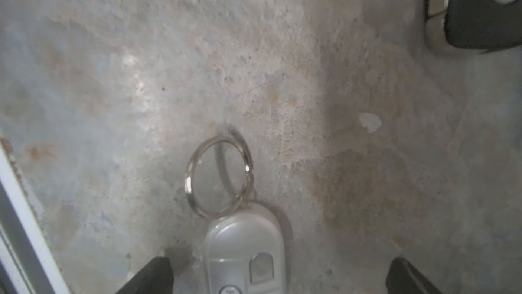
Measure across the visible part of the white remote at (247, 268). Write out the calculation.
True size ≈ 3.0 cm
Endpoints: (206, 271), (285, 267)
Apparent size = sqrt((285 - 206)^2 + (271 - 267)^2) = 79 px
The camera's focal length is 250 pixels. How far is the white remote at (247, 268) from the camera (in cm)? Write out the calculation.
Distance = focal length * true size / apparent size = 250 * 3.0 / 79 = 9.5 cm
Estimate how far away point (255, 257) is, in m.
0.095
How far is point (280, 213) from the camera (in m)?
0.105
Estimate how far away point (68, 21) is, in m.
0.086
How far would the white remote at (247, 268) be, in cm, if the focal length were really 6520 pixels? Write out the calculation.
Distance = focal length * true size / apparent size = 6520 * 3.0 / 79 = 247.6 cm
